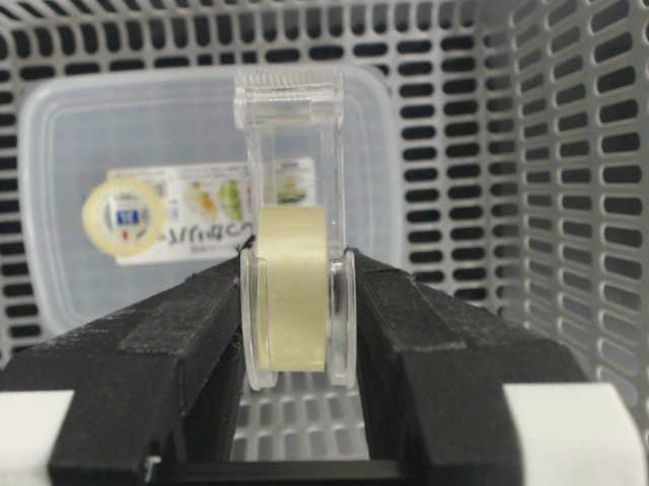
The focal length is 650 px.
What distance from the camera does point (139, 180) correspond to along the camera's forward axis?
0.355 m

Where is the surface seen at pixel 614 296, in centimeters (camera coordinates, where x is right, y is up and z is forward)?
(16.7, -3.2, 35.6)

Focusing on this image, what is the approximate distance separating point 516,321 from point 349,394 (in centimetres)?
12.8

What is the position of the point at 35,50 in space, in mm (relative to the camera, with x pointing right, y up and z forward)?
(-183, 125, 426)

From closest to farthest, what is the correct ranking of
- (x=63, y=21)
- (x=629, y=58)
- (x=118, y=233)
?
(x=629, y=58) → (x=118, y=233) → (x=63, y=21)

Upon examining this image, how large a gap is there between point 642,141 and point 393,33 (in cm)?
18.4

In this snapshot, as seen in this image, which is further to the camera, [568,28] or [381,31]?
[381,31]

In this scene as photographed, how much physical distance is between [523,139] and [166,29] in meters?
0.246

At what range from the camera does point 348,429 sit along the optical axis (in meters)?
0.406

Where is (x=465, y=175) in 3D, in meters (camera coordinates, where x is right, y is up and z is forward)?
(0.107, 0.044, 0.451)

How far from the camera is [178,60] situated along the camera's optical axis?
0.431m

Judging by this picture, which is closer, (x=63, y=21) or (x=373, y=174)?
(x=373, y=174)

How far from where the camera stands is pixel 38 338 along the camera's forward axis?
17.52 inches

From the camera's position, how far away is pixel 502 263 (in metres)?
0.452

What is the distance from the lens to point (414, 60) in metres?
0.437

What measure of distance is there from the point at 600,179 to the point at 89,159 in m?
0.280

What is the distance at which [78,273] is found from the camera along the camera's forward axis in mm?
364

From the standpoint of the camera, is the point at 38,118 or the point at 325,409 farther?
the point at 325,409

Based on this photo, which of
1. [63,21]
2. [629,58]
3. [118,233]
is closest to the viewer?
[629,58]

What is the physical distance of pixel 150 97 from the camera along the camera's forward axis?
0.356m

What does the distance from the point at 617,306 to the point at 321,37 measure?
0.249 metres

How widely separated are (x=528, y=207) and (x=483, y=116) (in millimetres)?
70

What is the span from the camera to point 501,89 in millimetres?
440
